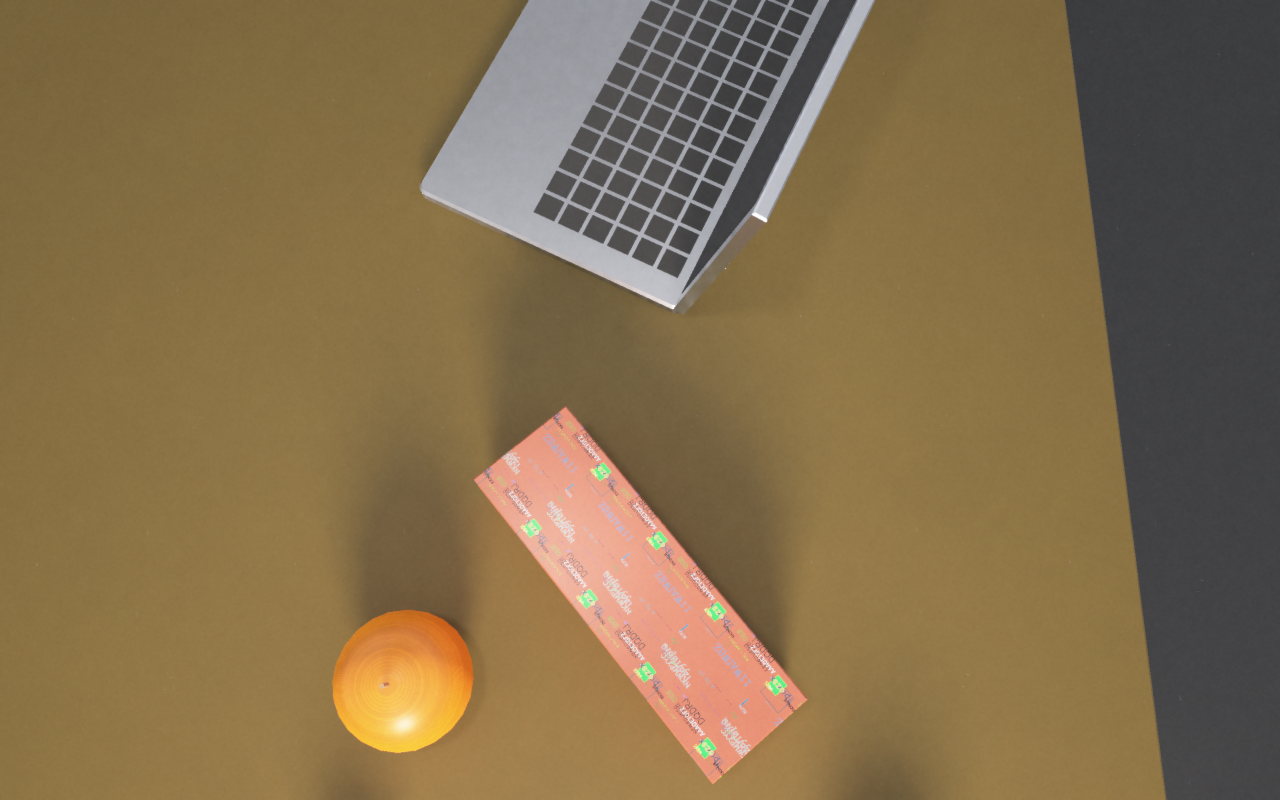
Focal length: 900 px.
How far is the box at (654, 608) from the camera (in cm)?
50.2
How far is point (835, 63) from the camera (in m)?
0.446
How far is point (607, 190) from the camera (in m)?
0.628
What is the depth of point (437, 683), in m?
0.501
